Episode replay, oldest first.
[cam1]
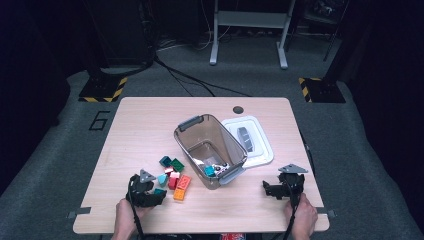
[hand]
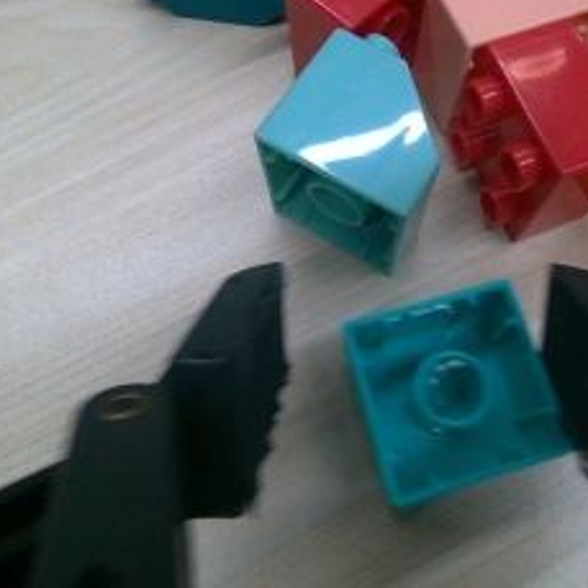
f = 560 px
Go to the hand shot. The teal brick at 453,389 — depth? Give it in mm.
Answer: about 105 millimetres
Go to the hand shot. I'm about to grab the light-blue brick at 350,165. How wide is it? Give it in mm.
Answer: about 32 millimetres
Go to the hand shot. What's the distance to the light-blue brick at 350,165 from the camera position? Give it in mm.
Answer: about 99 millimetres
